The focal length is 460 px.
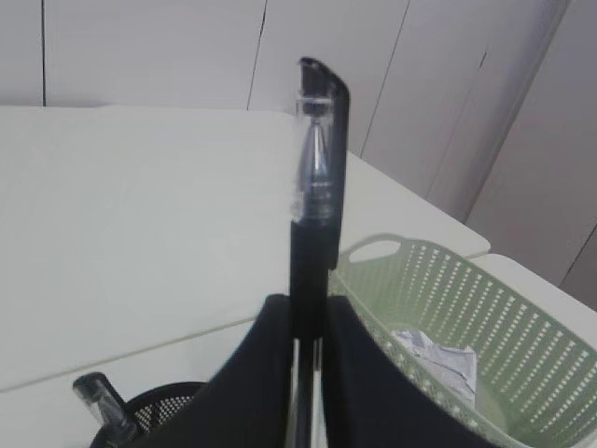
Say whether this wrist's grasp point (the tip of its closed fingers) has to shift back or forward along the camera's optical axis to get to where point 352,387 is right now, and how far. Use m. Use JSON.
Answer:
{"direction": "back", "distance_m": 0.042}

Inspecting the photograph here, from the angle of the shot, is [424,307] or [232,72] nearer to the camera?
[424,307]

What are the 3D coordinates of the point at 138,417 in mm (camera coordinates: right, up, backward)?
(-77, -100, -222)

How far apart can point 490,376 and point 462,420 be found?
16.4 cm

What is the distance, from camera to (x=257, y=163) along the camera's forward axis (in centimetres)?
78.3

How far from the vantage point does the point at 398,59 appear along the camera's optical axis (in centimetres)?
128.7

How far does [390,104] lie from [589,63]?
0.589 metres

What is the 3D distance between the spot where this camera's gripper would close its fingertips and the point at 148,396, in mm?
139

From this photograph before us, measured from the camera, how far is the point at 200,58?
0.925 m

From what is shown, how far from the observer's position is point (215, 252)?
52.4 centimetres

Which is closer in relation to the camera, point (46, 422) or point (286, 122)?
point (46, 422)

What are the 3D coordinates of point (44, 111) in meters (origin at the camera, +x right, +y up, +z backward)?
(-0.424, 0.162, -0.773)

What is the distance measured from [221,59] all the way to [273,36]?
0.134 metres

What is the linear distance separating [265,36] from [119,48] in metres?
0.308

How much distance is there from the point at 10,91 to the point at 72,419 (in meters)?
0.643

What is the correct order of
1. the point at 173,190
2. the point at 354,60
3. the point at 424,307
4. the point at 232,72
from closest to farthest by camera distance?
1. the point at 424,307
2. the point at 173,190
3. the point at 232,72
4. the point at 354,60

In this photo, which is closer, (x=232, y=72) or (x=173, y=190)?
(x=173, y=190)

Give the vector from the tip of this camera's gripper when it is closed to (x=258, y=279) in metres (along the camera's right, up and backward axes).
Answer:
(-0.045, -0.045, -0.376)

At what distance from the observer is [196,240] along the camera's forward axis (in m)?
0.536

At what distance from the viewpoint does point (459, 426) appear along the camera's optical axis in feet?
0.218

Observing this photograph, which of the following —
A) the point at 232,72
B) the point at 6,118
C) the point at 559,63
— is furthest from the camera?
the point at 559,63

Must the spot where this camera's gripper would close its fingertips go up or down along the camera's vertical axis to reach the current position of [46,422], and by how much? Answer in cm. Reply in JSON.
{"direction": "down", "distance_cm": 11.0}

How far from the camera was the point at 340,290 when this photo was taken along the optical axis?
0.362 m

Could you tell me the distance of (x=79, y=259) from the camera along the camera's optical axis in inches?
18.16

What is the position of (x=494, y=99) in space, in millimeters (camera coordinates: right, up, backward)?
(713, 396, -1678)

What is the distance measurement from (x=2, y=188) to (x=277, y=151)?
0.449 meters

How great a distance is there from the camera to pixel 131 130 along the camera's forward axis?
0.789m
